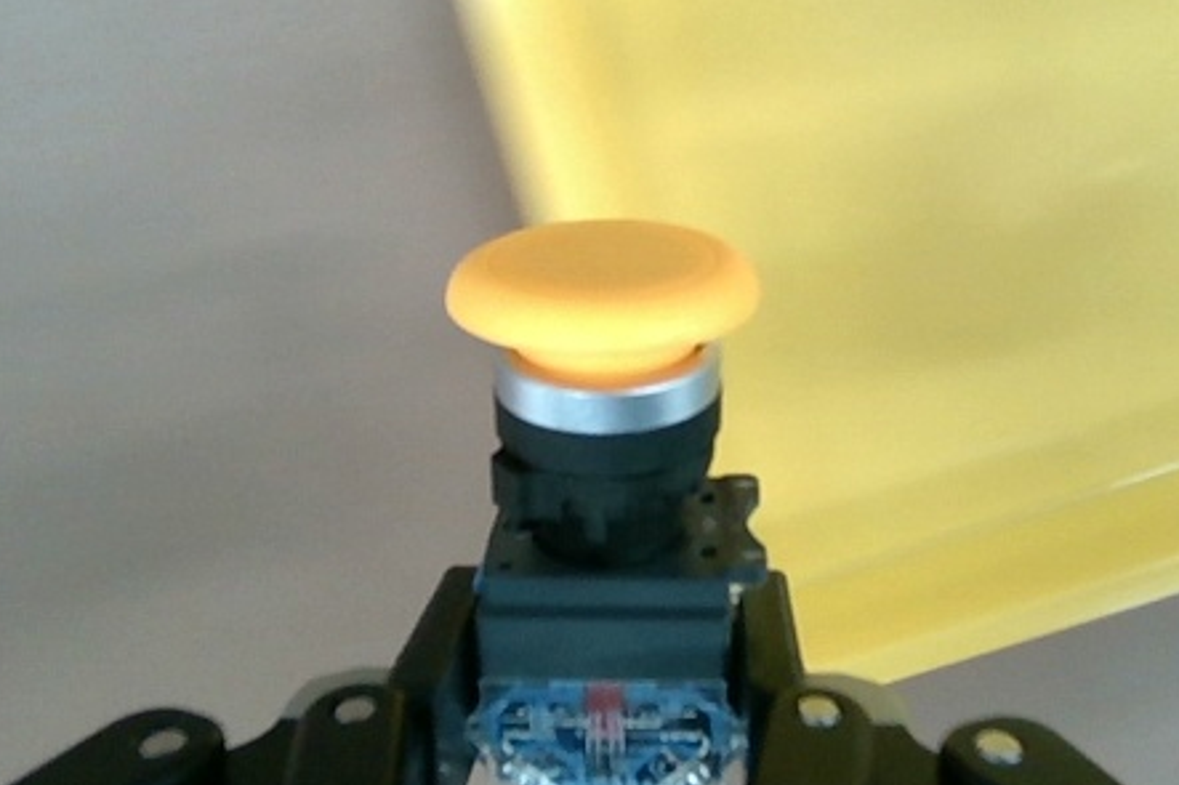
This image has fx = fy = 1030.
Width-wise, the yellow button comes in at thirty-nine millimetres.
Along the camera's viewing axis, the yellow tray is two hundred ninety-seven millimetres out.
The straight-line distance between the yellow tray at (1073, 22) and the yellow button at (602, 302) is two hundred twenty-two millimetres.
